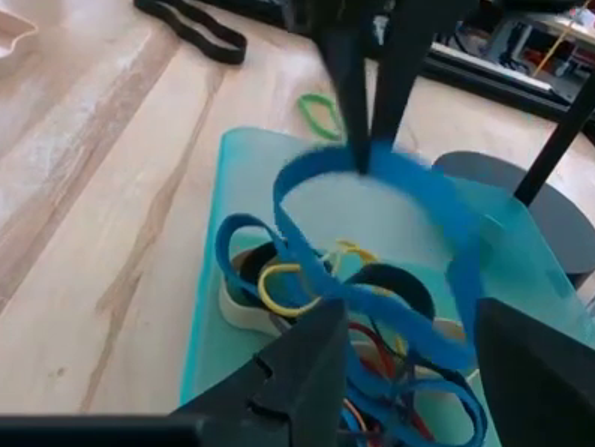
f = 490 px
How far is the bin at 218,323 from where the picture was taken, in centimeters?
24.7 centimeters
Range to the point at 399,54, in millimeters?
188 millimeters
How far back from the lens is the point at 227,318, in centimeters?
24.9 centimeters
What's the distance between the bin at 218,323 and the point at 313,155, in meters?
0.097 meters
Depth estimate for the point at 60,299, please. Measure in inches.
9.3 inches
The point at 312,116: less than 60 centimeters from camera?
yes
